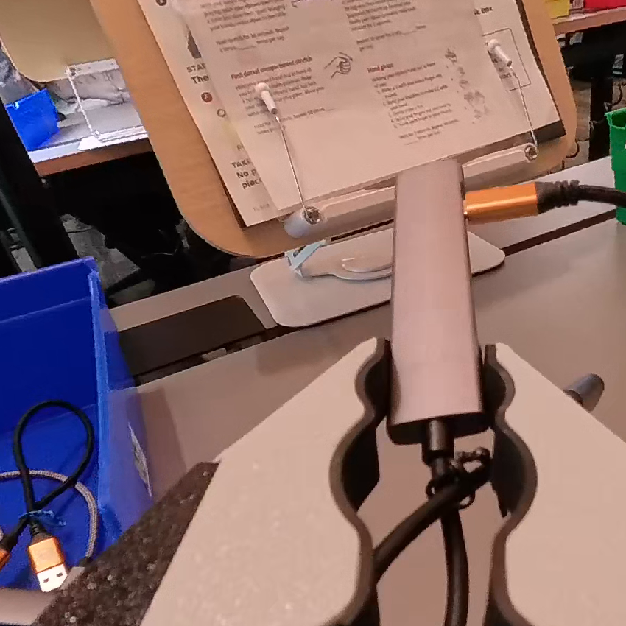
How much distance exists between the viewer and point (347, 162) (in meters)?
0.450

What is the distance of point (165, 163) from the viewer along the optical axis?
43.4 centimetres

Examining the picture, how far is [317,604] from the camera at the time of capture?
6.9 centimetres

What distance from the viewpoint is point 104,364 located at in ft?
0.992

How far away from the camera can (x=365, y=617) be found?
6.9 cm

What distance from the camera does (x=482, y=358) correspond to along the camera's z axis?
0.426 ft

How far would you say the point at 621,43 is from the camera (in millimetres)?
2048

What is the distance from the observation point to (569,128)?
1.670 feet

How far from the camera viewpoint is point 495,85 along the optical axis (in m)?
0.491
